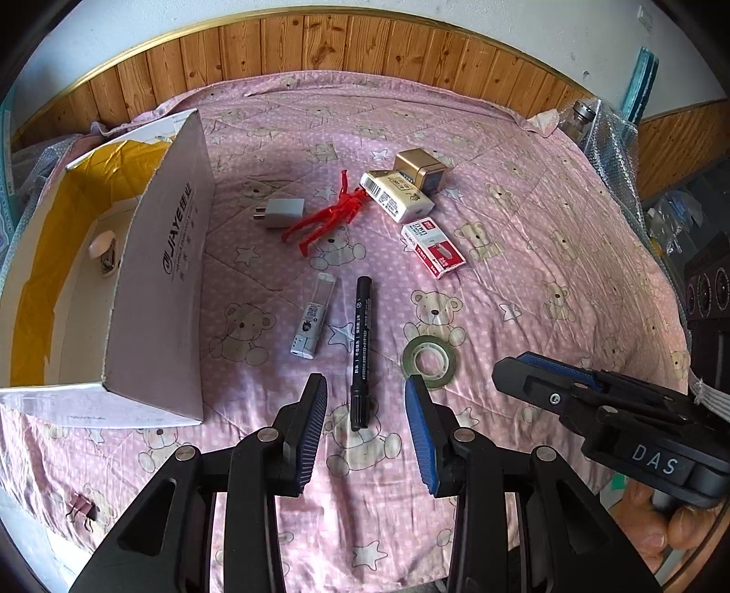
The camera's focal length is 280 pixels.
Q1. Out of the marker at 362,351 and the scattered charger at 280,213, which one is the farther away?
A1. The scattered charger.

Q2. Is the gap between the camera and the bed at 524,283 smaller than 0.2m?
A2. Nope.

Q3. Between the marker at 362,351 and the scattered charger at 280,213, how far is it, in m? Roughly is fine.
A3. 0.17m.

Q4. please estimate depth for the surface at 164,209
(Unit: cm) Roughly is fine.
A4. 17cm.

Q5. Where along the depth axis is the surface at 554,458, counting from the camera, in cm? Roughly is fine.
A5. 6cm.

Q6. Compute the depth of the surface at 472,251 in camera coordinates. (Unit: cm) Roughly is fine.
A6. 31cm.

